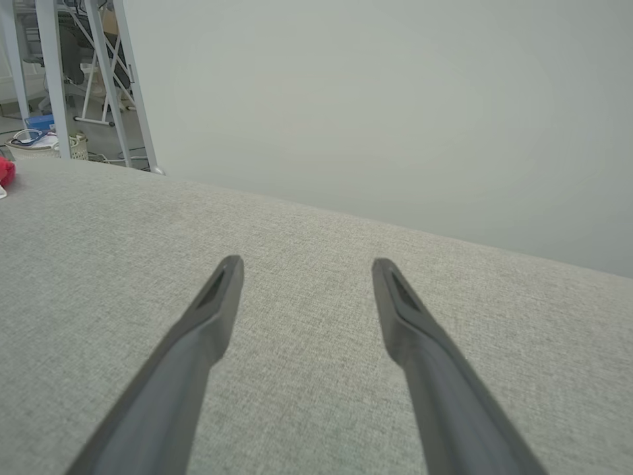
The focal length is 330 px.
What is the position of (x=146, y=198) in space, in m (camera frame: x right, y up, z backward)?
(-0.170, 0.039, -0.313)

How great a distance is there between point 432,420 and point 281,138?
54.9 cm

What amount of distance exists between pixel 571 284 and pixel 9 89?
3.53 metres

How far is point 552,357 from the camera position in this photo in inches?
6.81

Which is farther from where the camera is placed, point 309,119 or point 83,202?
point 309,119

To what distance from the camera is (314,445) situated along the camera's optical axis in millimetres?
125

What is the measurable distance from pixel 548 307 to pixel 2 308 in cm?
33.3

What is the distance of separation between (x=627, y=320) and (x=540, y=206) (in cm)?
29.5

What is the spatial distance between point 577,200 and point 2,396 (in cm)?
58.8

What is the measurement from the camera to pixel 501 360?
0.17 metres

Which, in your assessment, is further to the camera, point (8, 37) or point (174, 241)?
point (8, 37)

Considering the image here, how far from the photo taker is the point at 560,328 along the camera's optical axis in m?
0.19

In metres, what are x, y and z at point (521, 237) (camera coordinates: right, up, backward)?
(0.300, 0.000, -0.490)

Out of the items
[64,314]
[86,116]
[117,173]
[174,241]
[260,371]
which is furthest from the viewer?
[86,116]

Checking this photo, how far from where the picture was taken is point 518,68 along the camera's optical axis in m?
0.40

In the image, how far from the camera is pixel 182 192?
1.107 feet

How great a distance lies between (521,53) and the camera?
0.39 meters

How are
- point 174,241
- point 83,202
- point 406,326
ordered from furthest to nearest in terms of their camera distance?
point 83,202
point 174,241
point 406,326

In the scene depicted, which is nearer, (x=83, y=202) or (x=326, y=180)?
(x=83, y=202)

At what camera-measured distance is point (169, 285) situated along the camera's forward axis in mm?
198

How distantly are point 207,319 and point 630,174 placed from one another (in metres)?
0.53

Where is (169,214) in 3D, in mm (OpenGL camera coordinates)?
(-133, 21, -284)

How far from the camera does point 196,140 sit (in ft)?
2.11
